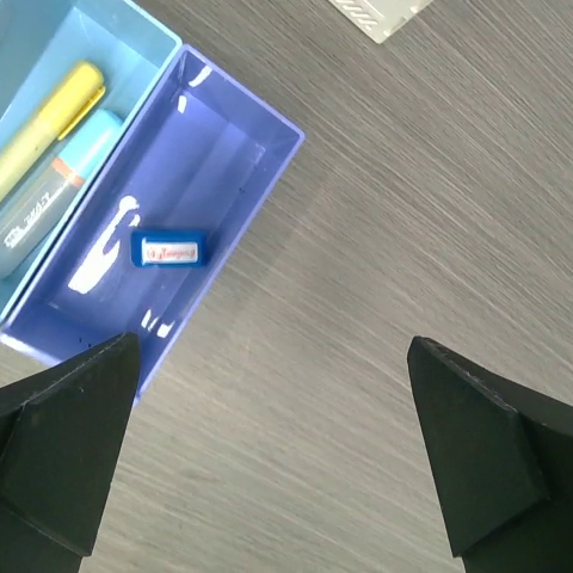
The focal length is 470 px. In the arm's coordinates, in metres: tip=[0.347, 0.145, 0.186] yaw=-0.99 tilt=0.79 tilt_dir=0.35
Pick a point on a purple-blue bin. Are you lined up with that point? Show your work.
Purple-blue bin: pixel (202, 155)
Where the gripper would land if it went straight down: (219, 284)
Error right in the picture ≈ -0.011 m
Error up in the picture ≈ 0.084 m
Picture right, in the arm's axes = (cos(yaw), sin(yaw)) = (cos(-0.99), sin(-0.99)) = (0.549, -0.836)
Picture up, in the arm's axes = (-sin(yaw), cos(yaw)) = (0.836, 0.549)
Move = error right × picture right + error up × picture up = -0.011 × (0.549, -0.836) + 0.084 × (0.836, 0.549) = (0.064, 0.055) m
Goal = tip + move = (0.347, 0.145) + (0.064, 0.055) = (0.411, 0.200) m
Length of the move = √(0.064² + 0.055²) = 0.084 m
Lined up (within 0.02 m)? 0.084 ≥ 0.02, so no
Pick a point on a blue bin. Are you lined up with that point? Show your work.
Blue bin: pixel (28, 42)
Where the gripper would land if it went straight down: (219, 284)
Error right in the picture ≈ -0.105 m
Error up in the picture ≈ 0.136 m
Picture right, in the arm's axes = (cos(yaw), sin(yaw)) = (cos(-0.99), sin(-0.99)) = (0.549, -0.836)
Picture up, in the arm's axes = (-sin(yaw), cos(yaw)) = (0.836, 0.549)
Move = error right × picture right + error up × picture up = -0.105 × (0.549, -0.836) + 0.136 × (0.836, 0.549) = (0.056, 0.162) m
Goal = tip + move = (0.347, 0.145) + (0.056, 0.162) = (0.403, 0.307) m
Length of the move = √(0.056² + 0.162²) = 0.171 m
Lined up (within 0.02 m)? 0.171 ≥ 0.02, so no
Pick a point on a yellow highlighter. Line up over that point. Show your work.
Yellow highlighter: pixel (80, 90)
Where the gripper would land if it went straight down: (219, 284)
Error right in the picture ≈ -0.079 m
Error up in the picture ≈ 0.113 m
Picture right, in the arm's axes = (cos(yaw), sin(yaw)) = (cos(-0.99), sin(-0.99)) = (0.549, -0.836)
Picture up, in the arm's axes = (-sin(yaw), cos(yaw)) = (0.836, 0.549)
Move = error right × picture right + error up × picture up = -0.079 × (0.549, -0.836) + 0.113 × (0.836, 0.549) = (0.051, 0.128) m
Goal = tip + move = (0.347, 0.145) + (0.051, 0.128) = (0.398, 0.273) m
Length of the move = √(0.051² + 0.128²) = 0.138 m
Lined up before the move (within 0.02 m)? 0.138 ≥ 0.02, so no
